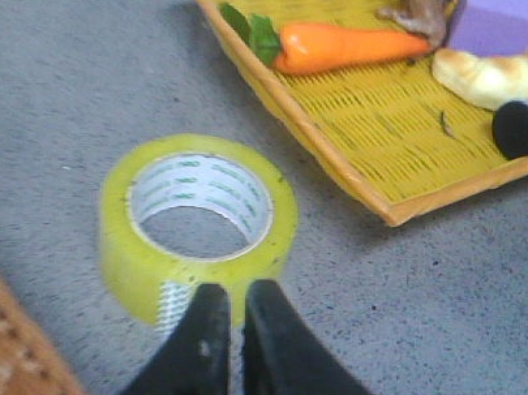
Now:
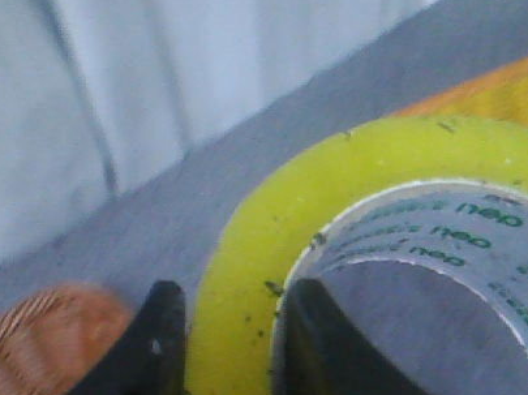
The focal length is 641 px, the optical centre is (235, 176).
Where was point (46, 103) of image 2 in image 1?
out of view
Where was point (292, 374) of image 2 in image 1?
on the gripper
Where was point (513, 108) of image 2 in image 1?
out of view
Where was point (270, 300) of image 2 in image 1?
moved
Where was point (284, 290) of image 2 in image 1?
moved
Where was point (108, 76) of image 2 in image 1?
out of view
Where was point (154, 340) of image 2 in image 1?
on the gripper
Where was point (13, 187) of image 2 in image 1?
out of view
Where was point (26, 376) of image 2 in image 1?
out of view
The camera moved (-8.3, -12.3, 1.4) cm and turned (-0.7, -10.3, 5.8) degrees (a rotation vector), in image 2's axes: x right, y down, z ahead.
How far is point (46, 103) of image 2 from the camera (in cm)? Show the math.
Match in image 1: out of view, so can't triangulate
Estimated depth ≈ 40.7 cm
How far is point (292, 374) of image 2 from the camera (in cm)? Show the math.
Match in image 1: it moves with the camera, so can't triangulate
Estimated depth ≈ 8.0 cm
